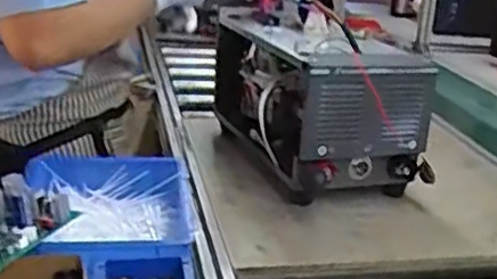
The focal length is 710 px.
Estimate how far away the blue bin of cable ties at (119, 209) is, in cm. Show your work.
Edges: (27, 183), (189, 183)
Physical size ≈ 21.1 cm
Apparent size = 189 - 27 = 162 px
Distance = focal length * physical size / apparent size = 710 * 21.1 / 162 = 92.5 cm
